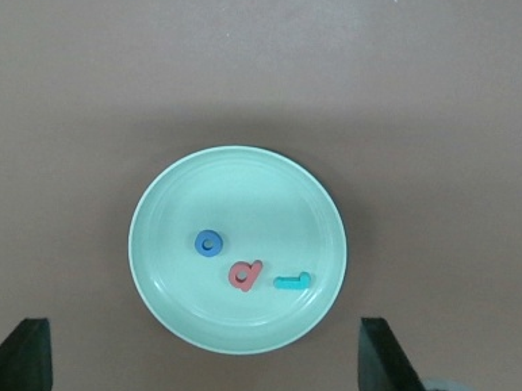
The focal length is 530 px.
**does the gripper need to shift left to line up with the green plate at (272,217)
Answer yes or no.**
no

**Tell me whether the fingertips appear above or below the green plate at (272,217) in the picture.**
below

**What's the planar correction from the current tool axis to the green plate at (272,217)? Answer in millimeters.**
right by 40mm, then down by 45mm

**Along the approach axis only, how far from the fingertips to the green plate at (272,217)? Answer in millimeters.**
~320mm

